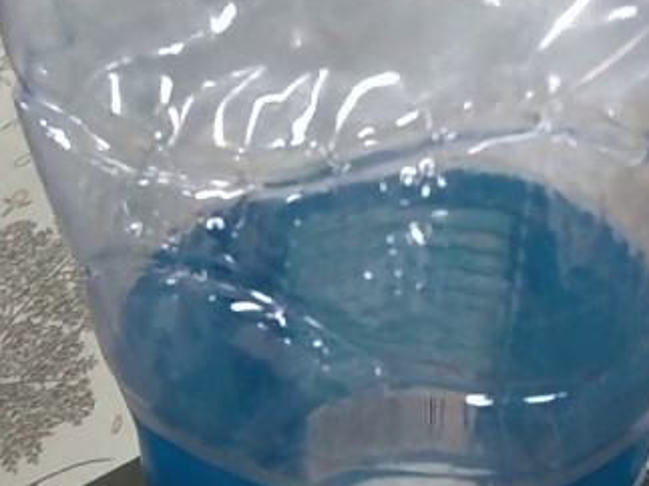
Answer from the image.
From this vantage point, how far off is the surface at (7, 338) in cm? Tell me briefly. 27.4 cm from the camera.
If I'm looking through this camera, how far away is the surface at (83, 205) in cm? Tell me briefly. Approximately 28.1 cm.
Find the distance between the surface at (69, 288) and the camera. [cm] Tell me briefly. It's 28.1 cm away.
